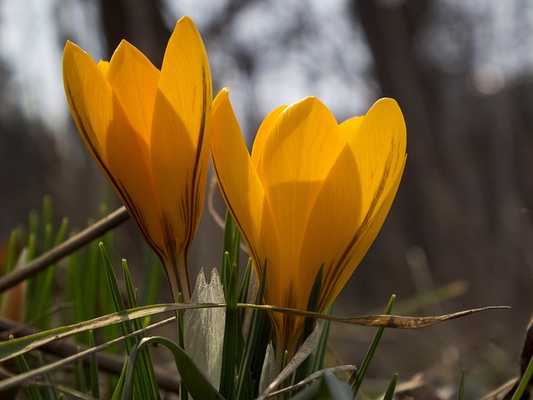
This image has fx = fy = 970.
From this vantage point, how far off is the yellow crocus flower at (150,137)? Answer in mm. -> Approx. 155 mm
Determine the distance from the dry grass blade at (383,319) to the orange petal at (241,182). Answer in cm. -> Approx. 3 cm
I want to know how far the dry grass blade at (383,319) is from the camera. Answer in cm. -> Approx. 15 cm
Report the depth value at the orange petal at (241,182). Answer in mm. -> Approx. 150 mm
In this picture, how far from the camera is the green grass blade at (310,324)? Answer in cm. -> Approx. 16 cm
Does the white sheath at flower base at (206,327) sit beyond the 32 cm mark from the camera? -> No
